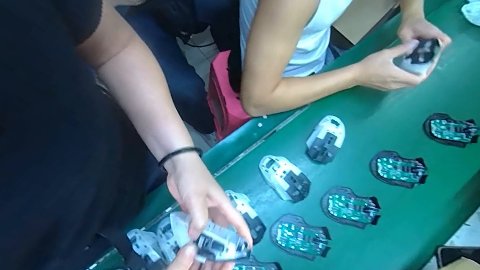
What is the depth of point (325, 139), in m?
0.55
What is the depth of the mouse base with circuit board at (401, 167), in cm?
55.9
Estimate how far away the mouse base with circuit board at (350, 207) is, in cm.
52.9
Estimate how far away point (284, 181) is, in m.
0.52
